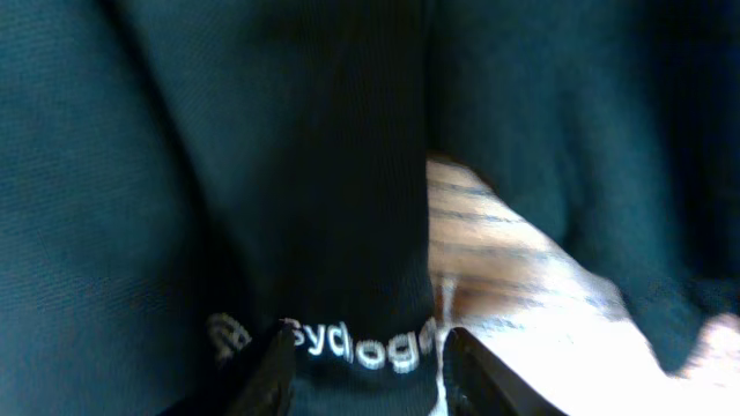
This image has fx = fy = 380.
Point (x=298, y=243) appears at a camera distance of 3.5 inches.
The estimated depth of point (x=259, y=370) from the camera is 2.7 inches.
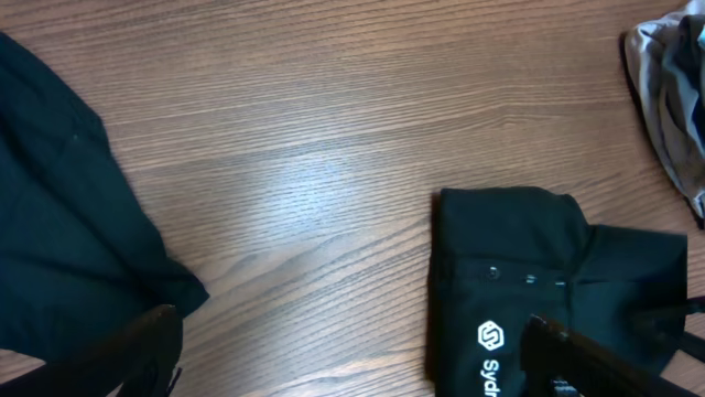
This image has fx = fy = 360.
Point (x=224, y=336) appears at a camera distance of 12.3 inches.
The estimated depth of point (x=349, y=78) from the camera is 14.3 inches.
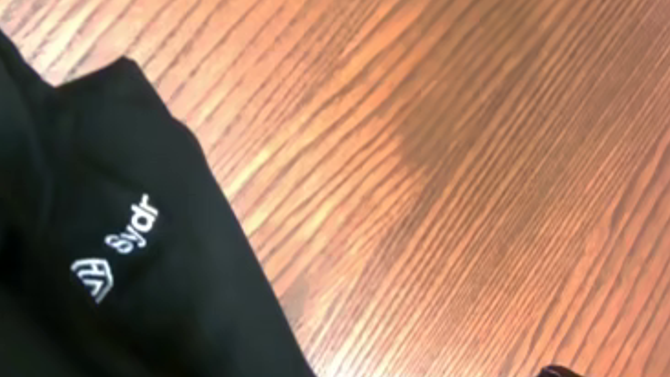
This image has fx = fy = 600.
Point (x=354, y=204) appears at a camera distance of 11.2 inches.
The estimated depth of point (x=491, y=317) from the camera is 12.2 inches.
